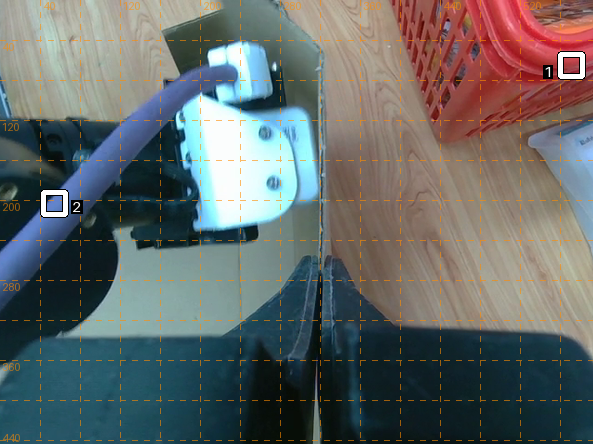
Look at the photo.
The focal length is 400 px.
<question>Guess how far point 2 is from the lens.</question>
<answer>0.103 meters</answer>
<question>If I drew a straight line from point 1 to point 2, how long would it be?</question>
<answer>0.175 meters</answer>
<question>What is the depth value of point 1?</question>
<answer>0.139 meters</answer>
